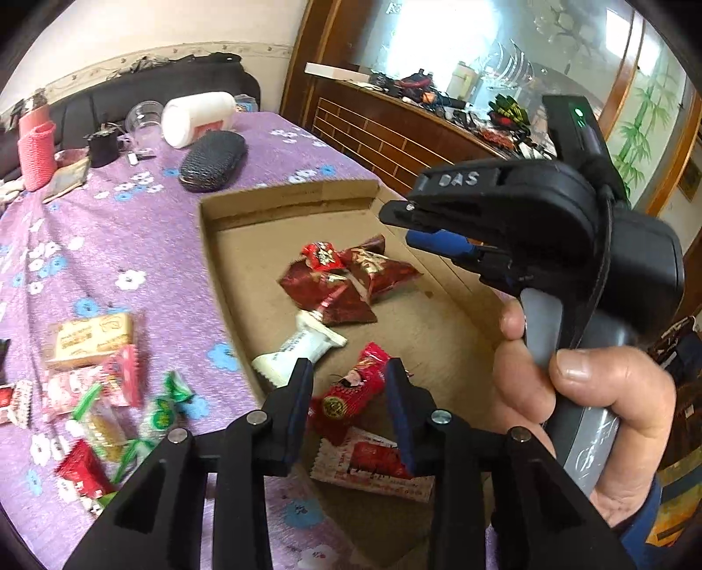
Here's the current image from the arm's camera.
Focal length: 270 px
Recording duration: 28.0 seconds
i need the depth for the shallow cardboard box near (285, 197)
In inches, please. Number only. 9.7
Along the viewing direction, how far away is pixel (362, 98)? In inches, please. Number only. 33.9
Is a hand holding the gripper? Yes, a hand is gripping its handle.
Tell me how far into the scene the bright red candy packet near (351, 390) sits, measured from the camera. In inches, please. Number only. 5.8
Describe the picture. A hand holds a black gripper over a cardboard box with wrapped sweets in it, on a table with a purple floral cloth where more sweets and other items lie.
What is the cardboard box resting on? A table with a purple floral tablecloth.
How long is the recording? 28.0 seconds
